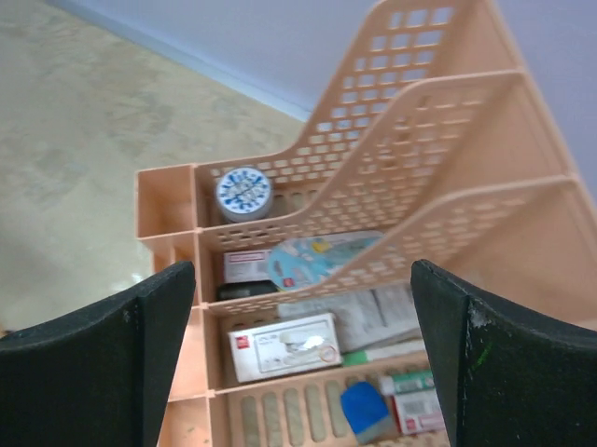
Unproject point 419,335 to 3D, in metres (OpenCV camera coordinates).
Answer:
(0.131, 0.123, 0.417)

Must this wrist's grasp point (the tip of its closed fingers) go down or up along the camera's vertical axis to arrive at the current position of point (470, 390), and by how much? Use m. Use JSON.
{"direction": "down", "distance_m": 0.028}

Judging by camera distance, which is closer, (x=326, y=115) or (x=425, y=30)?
(x=425, y=30)

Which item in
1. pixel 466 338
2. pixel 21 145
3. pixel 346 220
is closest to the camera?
pixel 466 338

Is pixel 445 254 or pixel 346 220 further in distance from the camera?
pixel 346 220

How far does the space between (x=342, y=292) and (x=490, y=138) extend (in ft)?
0.719

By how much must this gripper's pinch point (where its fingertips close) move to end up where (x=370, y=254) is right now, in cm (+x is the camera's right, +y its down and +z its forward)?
(5.2, 0.5, 13.6)

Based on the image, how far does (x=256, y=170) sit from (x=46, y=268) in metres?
0.294

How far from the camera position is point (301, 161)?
44.9 centimetres

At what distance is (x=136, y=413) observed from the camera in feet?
0.326

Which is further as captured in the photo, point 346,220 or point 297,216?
point 346,220

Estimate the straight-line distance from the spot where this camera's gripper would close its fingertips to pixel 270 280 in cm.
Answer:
29.4

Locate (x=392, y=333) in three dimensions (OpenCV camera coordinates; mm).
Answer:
(99, 119, 413)

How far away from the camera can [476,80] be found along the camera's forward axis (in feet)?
0.781

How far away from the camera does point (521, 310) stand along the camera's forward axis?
9.3cm

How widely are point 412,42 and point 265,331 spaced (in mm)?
304

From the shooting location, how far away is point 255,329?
38.3 centimetres

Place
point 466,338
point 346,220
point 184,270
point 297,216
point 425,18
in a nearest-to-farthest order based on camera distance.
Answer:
point 466,338 → point 184,270 → point 425,18 → point 297,216 → point 346,220

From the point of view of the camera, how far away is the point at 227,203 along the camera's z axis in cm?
41.2

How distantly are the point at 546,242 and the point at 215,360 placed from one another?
30.9 centimetres

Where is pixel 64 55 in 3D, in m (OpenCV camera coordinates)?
(-0.385, -0.278, 0.581)

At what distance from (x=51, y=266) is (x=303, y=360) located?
0.337 m

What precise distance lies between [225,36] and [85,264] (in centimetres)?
37.0

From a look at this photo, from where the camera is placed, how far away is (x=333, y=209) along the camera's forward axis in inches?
15.77

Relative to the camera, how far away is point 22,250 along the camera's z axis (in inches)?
18.12

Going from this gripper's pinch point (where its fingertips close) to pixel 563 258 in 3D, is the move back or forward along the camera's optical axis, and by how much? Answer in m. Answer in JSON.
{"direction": "forward", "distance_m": 0.074}

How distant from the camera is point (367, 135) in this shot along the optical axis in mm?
275
